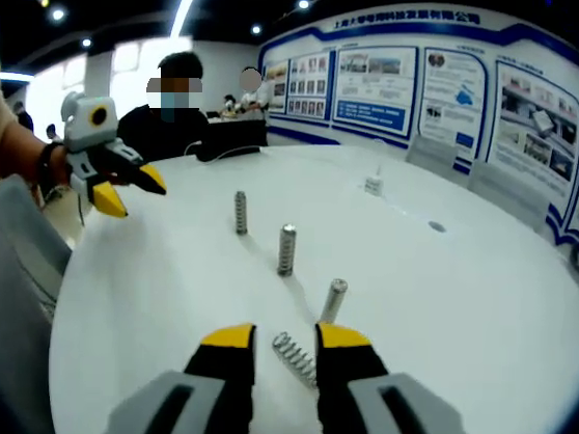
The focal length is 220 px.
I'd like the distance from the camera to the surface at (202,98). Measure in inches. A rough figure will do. 149 inches
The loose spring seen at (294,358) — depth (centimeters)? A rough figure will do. 13 centimeters
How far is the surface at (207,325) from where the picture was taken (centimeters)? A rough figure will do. 16 centimeters
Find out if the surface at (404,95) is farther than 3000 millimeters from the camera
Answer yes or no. No
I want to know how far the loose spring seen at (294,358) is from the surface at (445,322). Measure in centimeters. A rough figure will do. 16 centimeters
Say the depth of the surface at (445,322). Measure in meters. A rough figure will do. 0.16 meters
